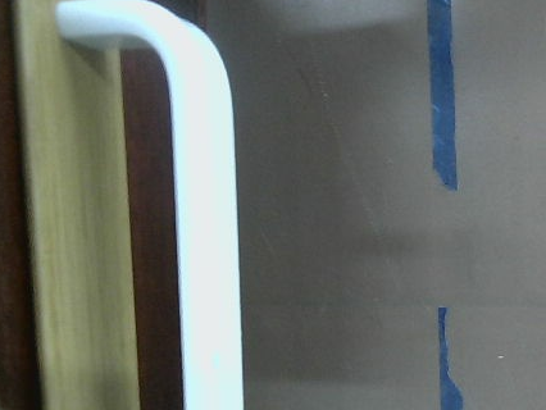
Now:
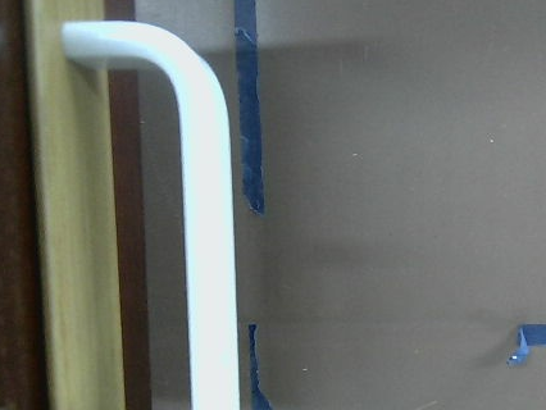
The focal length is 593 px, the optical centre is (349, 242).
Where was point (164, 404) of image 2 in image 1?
[348, 388]
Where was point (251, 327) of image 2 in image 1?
[441, 310]
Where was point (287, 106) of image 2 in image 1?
[484, 70]
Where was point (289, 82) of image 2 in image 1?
[486, 43]
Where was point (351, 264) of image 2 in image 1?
out of view
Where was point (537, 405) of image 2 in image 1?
out of view
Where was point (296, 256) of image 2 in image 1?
[492, 235]
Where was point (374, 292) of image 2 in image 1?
out of view
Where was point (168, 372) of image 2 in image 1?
[352, 355]
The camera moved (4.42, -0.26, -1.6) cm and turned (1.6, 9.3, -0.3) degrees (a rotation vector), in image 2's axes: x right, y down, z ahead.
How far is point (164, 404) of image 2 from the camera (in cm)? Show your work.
In image 1: (348, 388)
Lens distortion: small
Corrected for the turn = (348, 388) rotated by (-1.6, -9.3, 0.3) degrees = (250, 408)
Disparity in x = 250 - 164 = 86 px
Pixels from centre = 250 - 349 = -99 px
Depth = (focal length * move right - pixels from centre * move ahead) / disparity = (593 * 4.42 - (-99) * (-1.6)) / 86 = (2621.06 - 158.4) / 86 = 2462.66 / 86 = 28.6 cm
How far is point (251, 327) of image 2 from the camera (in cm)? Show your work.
In image 1: (441, 310)
Lens distortion: small
Corrected for the turn = (441, 310) rotated by (-1.6, -9.3, 0.3) degrees = (344, 326)
Disparity in x = 344 - 251 = 93 px
Pixels from centre = 344 - 349 = -5 px
Depth = (focal length * move right - pixels from centre * move ahead) / disparity = (593 * 4.42 - (-5) * (-1.6)) / 93 = (2621.06 - 8) / 93 = 2613.06 / 93 = 28.1 cm
